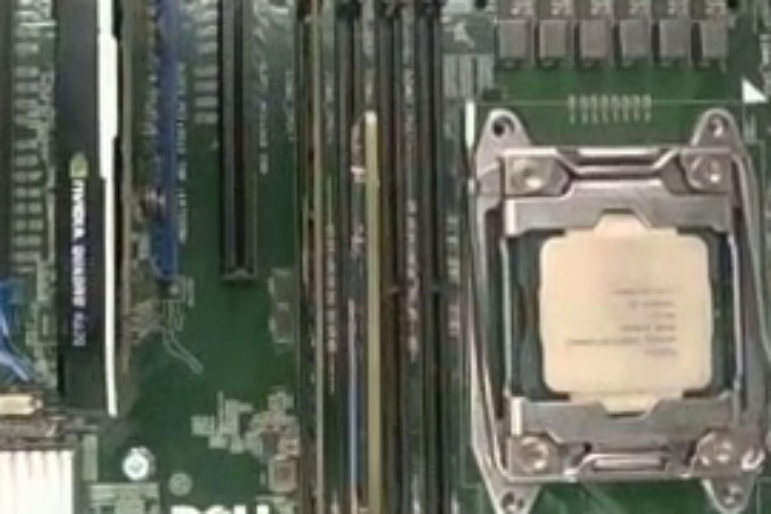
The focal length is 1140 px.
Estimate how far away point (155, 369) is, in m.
0.283
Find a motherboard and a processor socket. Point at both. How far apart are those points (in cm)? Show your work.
Motherboard: pixel (247, 452), depth ≈ 28.2 cm
Processor socket: pixel (621, 306), depth ≈ 28.1 cm
Gap in the image plane ≈ 10.0 cm
Depth gap = 28.2 − 28.1 = 0.1 cm
Straight-line distance = √(gap in the image plane² + depth gap²) = √(10.0² + 0.1²) = 10.0 cm
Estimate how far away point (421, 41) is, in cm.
28.6
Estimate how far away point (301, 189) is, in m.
0.285
